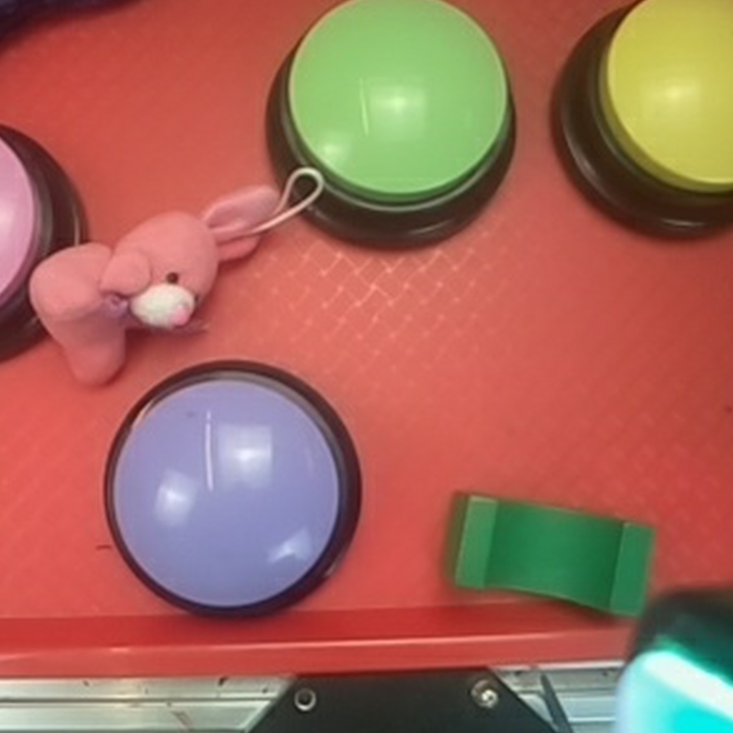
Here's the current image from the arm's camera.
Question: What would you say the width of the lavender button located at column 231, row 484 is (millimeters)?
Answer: Maybe 80 millimeters.

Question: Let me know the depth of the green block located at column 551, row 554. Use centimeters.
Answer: 27.0 centimeters from the camera.

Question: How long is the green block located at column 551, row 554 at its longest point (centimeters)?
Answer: It measures roughly 6.6 centimeters.

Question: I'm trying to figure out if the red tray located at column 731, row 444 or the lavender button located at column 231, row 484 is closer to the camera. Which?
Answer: The closer one is the lavender button.

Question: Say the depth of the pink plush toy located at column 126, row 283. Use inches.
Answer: It's roughly 10.1 inches from the lens.

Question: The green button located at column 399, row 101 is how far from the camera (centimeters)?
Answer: Roughly 26.4 centimeters from the viewpoint.

